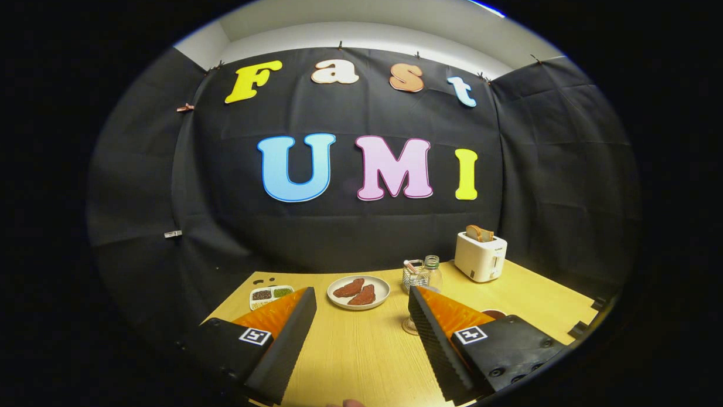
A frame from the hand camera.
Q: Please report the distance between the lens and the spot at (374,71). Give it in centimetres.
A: Around 80.6cm
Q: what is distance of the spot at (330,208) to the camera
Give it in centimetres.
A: Around 74.5cm
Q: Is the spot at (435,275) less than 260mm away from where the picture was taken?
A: No
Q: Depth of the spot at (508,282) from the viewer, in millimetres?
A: Around 480mm
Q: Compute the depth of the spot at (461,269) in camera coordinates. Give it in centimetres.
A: Around 63.7cm
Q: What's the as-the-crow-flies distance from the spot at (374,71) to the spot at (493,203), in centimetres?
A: Around 110.7cm
